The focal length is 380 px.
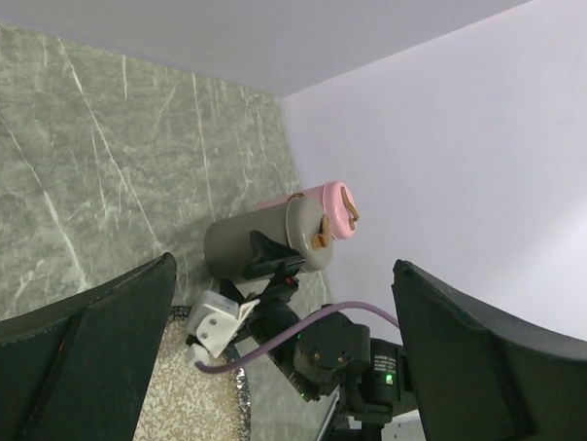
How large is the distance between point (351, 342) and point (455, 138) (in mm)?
656

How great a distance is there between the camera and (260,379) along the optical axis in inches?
24.13

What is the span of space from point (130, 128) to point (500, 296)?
845mm

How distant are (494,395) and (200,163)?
57.3 centimetres

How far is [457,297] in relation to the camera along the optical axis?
102 millimetres

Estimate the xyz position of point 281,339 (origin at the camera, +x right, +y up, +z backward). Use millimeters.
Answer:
(-12, -118, -380)

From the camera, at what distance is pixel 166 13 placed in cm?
44.9

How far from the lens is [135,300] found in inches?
4.51

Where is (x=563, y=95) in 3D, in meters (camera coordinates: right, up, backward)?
(0.552, 0.255, -0.763)

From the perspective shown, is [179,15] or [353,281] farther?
[353,281]

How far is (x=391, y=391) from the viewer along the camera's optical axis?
15.38 inches

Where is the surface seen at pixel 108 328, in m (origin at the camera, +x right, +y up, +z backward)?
(-0.048, -0.028, -0.098)

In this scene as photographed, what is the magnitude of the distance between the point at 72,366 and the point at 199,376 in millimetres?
436

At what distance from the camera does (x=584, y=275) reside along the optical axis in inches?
31.72

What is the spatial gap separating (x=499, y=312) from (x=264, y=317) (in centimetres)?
35.2

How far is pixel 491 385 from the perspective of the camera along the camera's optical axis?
0.07 meters

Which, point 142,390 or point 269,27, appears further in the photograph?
point 269,27

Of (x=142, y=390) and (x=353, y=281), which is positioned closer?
(x=142, y=390)

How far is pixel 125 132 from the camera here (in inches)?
18.68

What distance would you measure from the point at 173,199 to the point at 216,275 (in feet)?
0.41

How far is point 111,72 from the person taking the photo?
0.47 metres

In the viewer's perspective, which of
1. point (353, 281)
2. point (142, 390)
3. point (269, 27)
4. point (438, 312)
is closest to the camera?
point (438, 312)

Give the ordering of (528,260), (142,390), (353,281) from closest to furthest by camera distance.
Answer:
(142,390)
(528,260)
(353,281)
